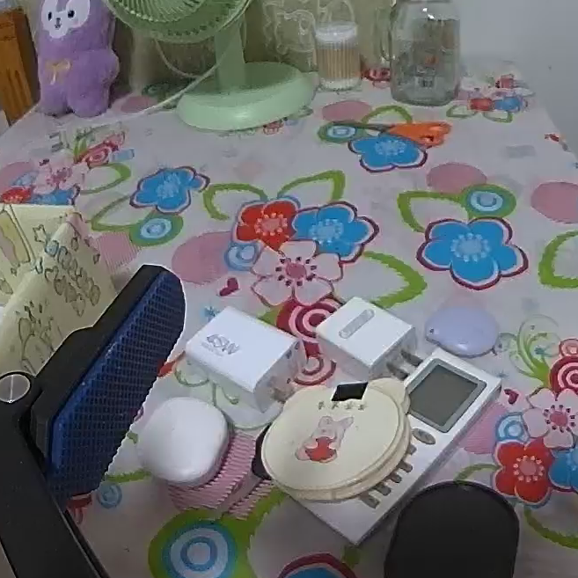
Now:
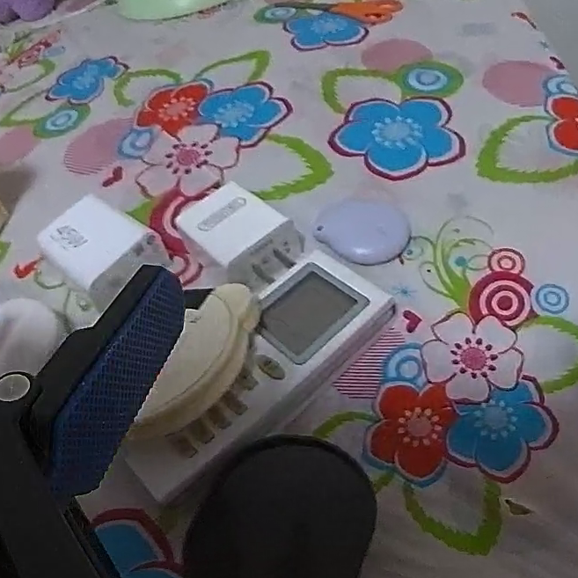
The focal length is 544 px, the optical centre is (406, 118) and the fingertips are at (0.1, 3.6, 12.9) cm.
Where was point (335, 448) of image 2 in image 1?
[484, 487]
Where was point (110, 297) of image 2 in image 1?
[266, 393]
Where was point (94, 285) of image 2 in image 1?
[257, 385]
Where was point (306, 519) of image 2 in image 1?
[471, 537]
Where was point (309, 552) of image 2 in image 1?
[480, 557]
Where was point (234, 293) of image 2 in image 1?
[390, 386]
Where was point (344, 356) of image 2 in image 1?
[471, 425]
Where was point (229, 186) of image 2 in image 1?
[355, 300]
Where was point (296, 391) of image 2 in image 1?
[444, 452]
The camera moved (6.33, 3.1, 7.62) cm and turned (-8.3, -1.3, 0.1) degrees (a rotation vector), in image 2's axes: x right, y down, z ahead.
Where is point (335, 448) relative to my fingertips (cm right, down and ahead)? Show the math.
In image 1: (484, 487)
Lens distortion: too large to triangulate
Depth ≈ 15.2 cm
Right of the camera ≈ -2.3 cm
Down from the camera ≈ 10.7 cm
From the fingertips = (right, down, depth) − fingertips = (-2.3, 10.7, 15.2) − (0.1, 3.6, 12.9) = (-2.4, 7.1, 2.3) cm
Between the fingers? no
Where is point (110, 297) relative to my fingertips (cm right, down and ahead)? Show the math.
In image 1: (266, 393)
Lens distortion: too large to triangulate
Depth ≈ 21.1 cm
Right of the camera ≈ -13.4 cm
Down from the camera ≈ 8.2 cm
From the fingertips = (right, down, depth) − fingertips = (-13.4, 8.2, 21.1) − (0.1, 3.6, 12.9) = (-13.5, 4.6, 8.2) cm
Between the fingers? no
